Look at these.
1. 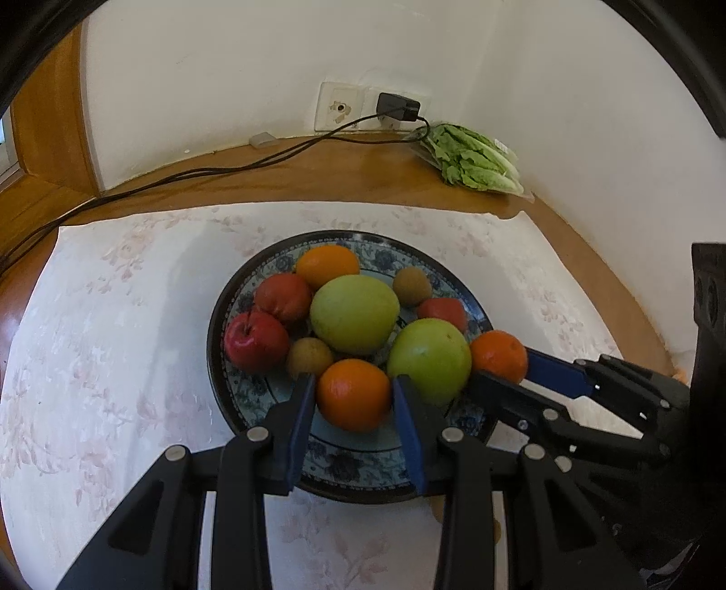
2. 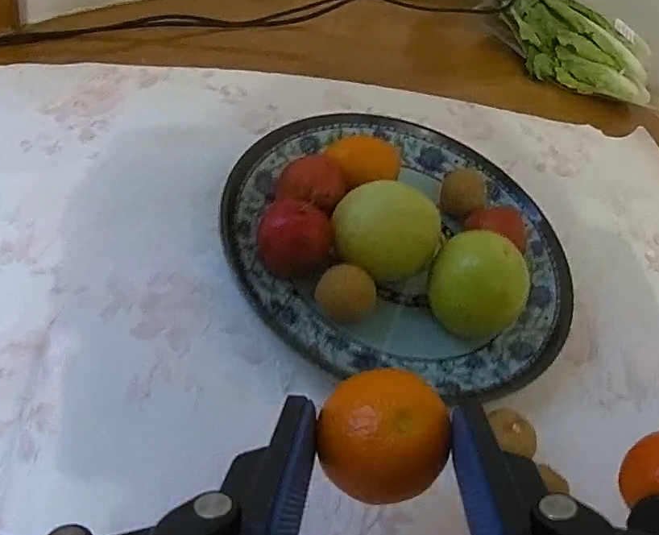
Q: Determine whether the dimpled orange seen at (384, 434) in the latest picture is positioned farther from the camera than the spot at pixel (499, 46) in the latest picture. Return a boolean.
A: False
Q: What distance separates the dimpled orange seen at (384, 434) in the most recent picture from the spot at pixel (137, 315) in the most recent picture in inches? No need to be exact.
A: 5 inches.
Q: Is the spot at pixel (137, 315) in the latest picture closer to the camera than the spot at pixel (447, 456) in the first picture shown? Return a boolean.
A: False
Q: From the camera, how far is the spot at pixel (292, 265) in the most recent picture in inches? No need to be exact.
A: 8 inches.
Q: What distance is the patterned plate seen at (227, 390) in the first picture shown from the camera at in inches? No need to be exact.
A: 5 inches.
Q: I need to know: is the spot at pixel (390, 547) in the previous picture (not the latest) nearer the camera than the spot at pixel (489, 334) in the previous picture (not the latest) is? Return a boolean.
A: True
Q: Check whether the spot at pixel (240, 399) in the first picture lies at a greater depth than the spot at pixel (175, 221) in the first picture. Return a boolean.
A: False
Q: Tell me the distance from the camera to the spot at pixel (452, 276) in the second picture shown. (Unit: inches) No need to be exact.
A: 8 inches.
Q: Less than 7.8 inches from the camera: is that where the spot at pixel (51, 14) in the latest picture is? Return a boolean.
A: False
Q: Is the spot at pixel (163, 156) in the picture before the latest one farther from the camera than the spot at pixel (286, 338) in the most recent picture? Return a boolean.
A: True
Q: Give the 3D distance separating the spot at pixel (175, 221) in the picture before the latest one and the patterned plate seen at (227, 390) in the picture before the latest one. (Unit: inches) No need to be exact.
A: 7 inches.
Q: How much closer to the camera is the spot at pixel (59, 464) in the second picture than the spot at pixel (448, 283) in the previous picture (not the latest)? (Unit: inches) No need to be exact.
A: 2 inches.
